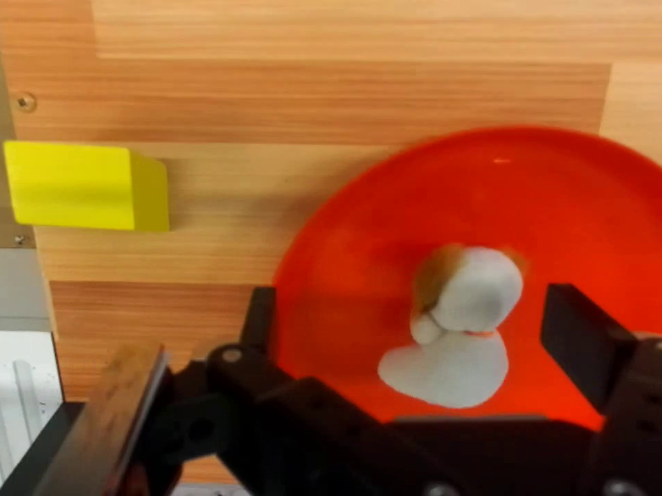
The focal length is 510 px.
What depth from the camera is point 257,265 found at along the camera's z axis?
0.736 feet

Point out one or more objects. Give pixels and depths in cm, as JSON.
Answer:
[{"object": "doll", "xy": [459, 344], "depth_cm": 19.6}, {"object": "yellow block", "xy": [83, 187], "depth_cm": 18.1}, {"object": "plate", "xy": [611, 220], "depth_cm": 20.5}]

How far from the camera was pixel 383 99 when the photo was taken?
199 mm

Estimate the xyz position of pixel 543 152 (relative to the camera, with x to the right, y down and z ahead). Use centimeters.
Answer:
(8.2, -3.7, 19.5)

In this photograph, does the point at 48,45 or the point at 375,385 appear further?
the point at 375,385

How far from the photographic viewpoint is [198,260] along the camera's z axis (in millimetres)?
224

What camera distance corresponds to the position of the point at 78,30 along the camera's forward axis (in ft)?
0.644

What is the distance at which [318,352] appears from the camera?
0.230 metres

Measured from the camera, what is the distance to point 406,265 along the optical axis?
0.711ft

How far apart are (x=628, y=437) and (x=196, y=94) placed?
0.600 feet

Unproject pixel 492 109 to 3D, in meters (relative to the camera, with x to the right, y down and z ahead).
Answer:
(0.063, -0.054, 0.198)

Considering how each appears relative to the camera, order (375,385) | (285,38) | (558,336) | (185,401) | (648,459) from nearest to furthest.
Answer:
(648,459) → (185,401) → (558,336) → (285,38) → (375,385)

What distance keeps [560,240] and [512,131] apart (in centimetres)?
5.5

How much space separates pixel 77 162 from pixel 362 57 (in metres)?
0.111

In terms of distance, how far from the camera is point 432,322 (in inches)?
7.74

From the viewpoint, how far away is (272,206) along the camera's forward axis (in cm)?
21.5

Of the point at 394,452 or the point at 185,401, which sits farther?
the point at 185,401

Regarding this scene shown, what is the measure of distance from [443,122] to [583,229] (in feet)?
0.241
